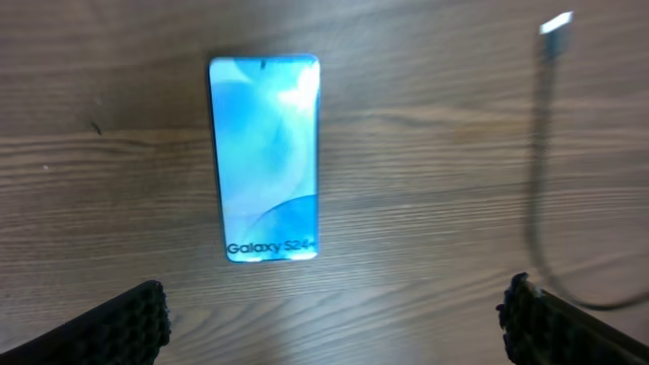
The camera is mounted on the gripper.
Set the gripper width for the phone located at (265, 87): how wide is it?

Around 7.4 cm across.

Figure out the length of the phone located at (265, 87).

Looks like 15.5 cm.

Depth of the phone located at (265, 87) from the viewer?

The camera is 22.5 cm from the phone located at (265, 87).

